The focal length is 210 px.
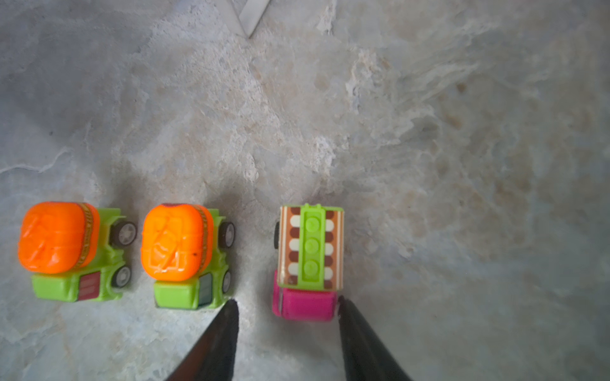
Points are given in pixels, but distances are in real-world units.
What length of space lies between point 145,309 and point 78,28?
0.177 metres

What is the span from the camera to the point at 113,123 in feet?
0.440

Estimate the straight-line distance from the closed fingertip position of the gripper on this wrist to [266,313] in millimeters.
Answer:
24

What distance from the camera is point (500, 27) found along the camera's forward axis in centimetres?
11.0

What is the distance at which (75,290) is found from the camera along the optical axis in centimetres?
9.8

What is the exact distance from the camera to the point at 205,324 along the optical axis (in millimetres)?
116

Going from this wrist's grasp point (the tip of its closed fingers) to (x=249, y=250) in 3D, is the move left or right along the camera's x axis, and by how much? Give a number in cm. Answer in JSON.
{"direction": "left", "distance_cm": 2.0}

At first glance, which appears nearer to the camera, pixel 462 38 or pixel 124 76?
pixel 462 38

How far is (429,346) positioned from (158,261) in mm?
128

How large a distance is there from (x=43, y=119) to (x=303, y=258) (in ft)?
0.624

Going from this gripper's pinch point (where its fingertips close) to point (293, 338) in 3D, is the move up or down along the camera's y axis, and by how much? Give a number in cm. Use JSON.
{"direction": "down", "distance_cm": 2.1}

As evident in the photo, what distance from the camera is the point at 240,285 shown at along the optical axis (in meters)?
0.116

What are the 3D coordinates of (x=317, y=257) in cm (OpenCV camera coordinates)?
(1.1, 2.4, 8.0)

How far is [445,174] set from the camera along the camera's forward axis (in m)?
0.108

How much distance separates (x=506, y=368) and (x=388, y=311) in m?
0.055

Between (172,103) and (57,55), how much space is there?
94 mm

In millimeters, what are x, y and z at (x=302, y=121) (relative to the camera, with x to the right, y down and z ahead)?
(8, -36, 119)

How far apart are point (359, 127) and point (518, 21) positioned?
0.306ft

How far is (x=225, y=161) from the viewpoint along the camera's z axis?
0.403ft

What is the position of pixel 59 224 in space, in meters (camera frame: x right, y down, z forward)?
(-0.099, 0.014, 0.092)

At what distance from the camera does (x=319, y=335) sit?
109 millimetres

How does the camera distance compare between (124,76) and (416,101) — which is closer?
(416,101)

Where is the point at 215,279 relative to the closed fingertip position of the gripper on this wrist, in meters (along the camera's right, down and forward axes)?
(-0.033, -0.011, 0.007)

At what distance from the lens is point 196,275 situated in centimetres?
9.3

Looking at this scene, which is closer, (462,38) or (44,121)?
(462,38)
